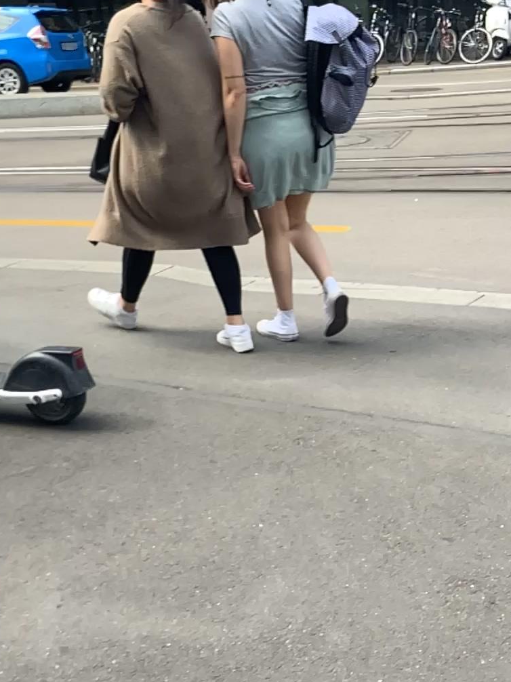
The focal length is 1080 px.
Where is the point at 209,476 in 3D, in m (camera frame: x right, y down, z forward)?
(-0.14, 0.41, 3.32)

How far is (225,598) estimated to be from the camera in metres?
2.65

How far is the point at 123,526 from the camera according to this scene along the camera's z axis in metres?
3.05

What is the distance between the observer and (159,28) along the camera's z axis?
432 centimetres

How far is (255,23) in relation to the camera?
4207mm

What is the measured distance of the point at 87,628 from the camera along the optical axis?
8.45 ft

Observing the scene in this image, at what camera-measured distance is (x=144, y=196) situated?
444 cm

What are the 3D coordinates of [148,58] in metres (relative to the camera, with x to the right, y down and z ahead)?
(-0.42, -1.12, 4.34)

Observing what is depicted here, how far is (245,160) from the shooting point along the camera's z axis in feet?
14.2

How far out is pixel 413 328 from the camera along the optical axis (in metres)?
4.66

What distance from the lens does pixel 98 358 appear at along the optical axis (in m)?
4.53

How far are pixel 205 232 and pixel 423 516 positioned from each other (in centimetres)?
186

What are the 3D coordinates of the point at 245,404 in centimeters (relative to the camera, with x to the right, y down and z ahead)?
(-3, 23, 388)
